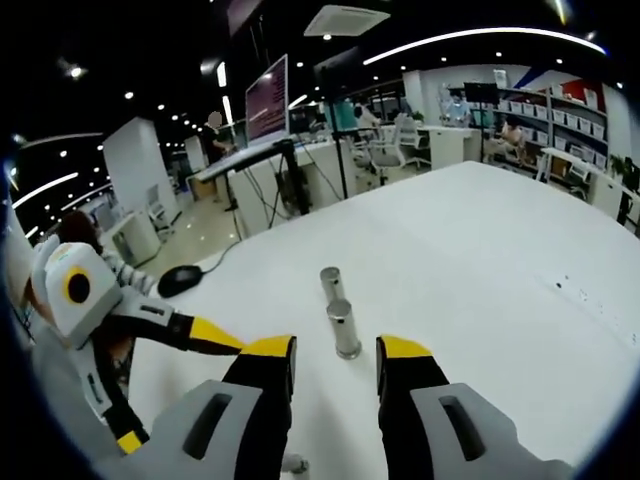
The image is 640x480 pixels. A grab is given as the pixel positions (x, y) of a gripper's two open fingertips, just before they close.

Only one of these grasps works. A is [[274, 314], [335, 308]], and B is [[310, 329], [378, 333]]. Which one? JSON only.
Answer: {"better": "B", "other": "misses"}

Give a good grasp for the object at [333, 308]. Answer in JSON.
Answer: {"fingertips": [[320, 335], [367, 324]]}

